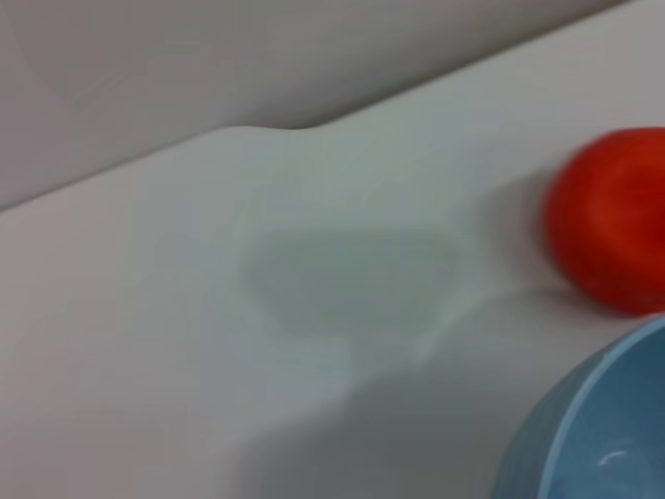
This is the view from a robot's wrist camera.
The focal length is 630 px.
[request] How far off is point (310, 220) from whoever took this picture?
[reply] 0.322 meters.
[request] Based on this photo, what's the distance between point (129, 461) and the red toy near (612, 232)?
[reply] 0.226 meters.
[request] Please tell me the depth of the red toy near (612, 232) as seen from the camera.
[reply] 0.260 meters.
